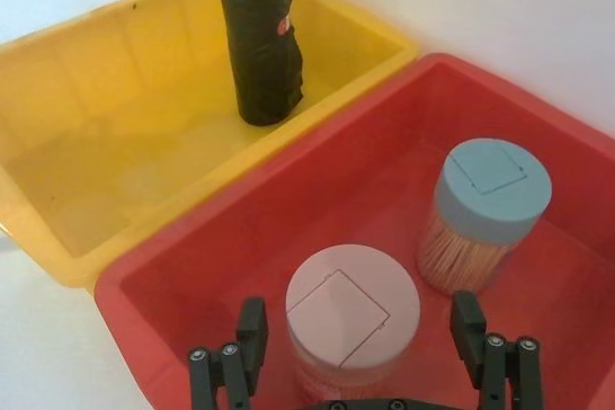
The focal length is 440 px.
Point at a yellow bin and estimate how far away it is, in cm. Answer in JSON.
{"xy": [91, 86], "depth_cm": 30.9}
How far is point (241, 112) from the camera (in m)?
0.327
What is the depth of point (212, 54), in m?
0.359
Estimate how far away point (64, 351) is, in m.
0.228
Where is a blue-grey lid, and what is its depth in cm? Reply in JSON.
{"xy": [497, 183], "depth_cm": 19.9}
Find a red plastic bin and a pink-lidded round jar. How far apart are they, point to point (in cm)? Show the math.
Red plastic bin: pixel (202, 244), depth ≈ 20.3 cm
Pink-lidded round jar: pixel (349, 319), depth ≈ 15.6 cm
Offset in the image plane ≈ 7.0 cm
Depth offset = 20.3 − 15.6 = 4.7 cm
Total distance = √(offset in the image plane² + depth offset²) = √(7.0² + 4.7²) = 8.4 cm
